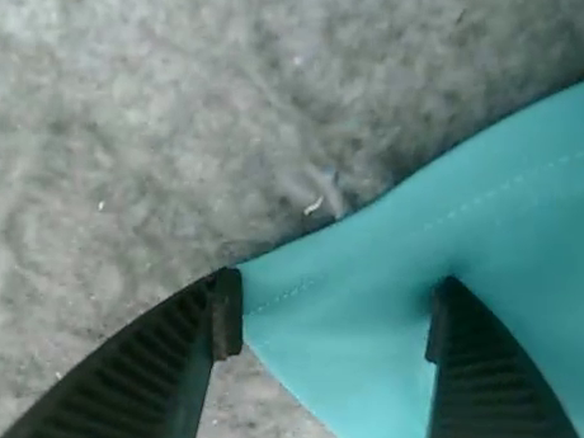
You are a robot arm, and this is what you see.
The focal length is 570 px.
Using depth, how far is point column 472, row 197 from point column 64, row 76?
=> approximately 7.3 centimetres
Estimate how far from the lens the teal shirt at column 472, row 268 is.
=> approximately 10.9 centimetres
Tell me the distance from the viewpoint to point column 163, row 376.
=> approximately 9.6 centimetres
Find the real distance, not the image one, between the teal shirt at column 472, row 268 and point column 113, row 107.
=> approximately 7.2 centimetres
